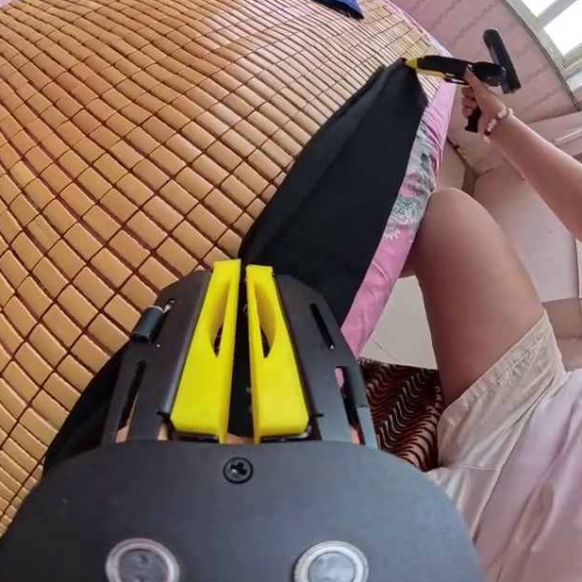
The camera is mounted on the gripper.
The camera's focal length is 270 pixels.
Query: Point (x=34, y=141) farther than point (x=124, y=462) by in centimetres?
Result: 13.8 centimeters.
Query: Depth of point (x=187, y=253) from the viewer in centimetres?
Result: 24.9 centimeters.
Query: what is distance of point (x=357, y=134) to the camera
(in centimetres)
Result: 35.0 centimeters.
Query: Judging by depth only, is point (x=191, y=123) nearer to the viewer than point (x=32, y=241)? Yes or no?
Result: No.
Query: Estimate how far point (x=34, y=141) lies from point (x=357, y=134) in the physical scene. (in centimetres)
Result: 44.2 centimeters.
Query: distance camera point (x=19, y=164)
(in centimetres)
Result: 17.4 centimeters.
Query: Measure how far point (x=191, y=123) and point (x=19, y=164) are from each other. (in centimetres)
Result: 22.0 centimeters.
